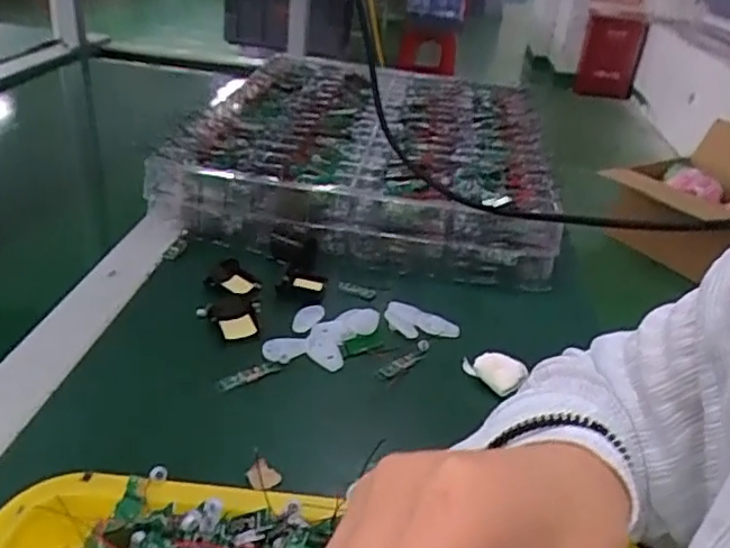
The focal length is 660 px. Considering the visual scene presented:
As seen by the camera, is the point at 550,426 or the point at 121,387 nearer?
the point at 550,426

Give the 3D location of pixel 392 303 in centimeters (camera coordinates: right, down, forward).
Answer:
(2.3, 2.5, 55.6)

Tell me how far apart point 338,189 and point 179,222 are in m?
0.161

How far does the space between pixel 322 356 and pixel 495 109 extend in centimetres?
57.4

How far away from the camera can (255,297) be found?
569mm

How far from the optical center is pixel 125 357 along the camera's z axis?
1.573 ft

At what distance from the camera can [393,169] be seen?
70.1 cm

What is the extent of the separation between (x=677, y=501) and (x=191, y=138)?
561mm

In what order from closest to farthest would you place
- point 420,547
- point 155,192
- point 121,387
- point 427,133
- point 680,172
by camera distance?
point 420,547 → point 121,387 → point 155,192 → point 427,133 → point 680,172

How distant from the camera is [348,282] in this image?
60.3 centimetres

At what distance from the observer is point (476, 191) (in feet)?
2.101

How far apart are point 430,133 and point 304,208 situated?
0.262 m

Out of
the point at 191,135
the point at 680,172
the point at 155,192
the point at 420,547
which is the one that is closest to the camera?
the point at 420,547

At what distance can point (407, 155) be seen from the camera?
0.748 m

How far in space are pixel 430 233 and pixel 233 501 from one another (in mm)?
354

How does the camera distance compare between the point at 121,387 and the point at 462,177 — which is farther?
the point at 462,177

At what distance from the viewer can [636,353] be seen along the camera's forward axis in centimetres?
32.8

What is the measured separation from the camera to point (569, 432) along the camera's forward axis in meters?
0.226

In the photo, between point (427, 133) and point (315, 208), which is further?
point (427, 133)

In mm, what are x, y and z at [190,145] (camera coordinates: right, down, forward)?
(-180, -133, 677)

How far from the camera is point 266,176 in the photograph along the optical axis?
62.2cm

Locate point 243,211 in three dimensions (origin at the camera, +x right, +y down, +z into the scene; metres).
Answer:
(-0.120, -0.061, 0.645)

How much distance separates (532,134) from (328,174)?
297 mm
